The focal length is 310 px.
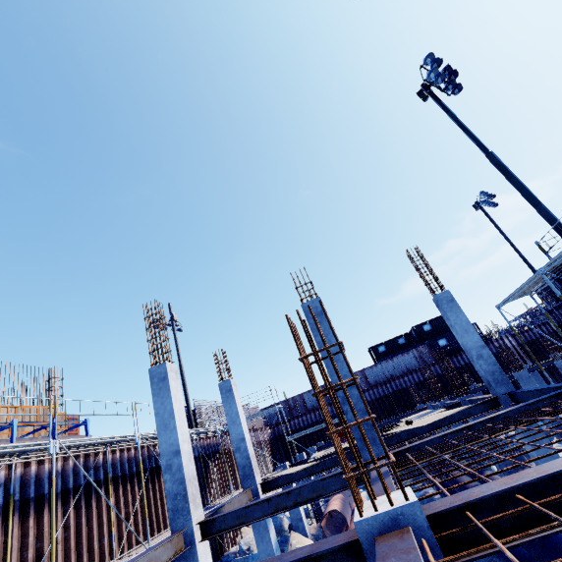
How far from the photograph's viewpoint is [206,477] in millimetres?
19955

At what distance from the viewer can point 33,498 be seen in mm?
9996

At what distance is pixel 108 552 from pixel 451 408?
16.1 m

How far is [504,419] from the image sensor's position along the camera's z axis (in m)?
7.16

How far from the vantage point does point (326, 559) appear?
3.00 meters

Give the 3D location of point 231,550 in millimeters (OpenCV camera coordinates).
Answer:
(-2906, 15690, 18313)

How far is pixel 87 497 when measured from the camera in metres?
11.8

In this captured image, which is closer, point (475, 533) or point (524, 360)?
point (475, 533)

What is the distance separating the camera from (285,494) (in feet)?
25.0

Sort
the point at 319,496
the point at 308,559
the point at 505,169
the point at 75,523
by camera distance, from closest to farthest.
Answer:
the point at 308,559
the point at 319,496
the point at 75,523
the point at 505,169

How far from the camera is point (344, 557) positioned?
2.97 meters

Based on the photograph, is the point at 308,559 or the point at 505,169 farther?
the point at 505,169

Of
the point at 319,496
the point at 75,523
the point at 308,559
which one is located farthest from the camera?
the point at 75,523

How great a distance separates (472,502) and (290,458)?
118 ft

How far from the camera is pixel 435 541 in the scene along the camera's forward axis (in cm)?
265

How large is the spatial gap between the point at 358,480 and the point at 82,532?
410 inches

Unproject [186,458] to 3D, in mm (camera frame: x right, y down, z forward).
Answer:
(-2553, 4771, 8416)

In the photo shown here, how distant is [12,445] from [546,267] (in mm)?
17288

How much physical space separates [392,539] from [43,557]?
40.8 ft

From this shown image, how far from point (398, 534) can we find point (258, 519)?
628 cm

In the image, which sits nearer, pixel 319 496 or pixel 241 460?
pixel 319 496

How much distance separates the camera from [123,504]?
1324cm

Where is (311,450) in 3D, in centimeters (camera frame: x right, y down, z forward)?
(245, 1368, 2544)
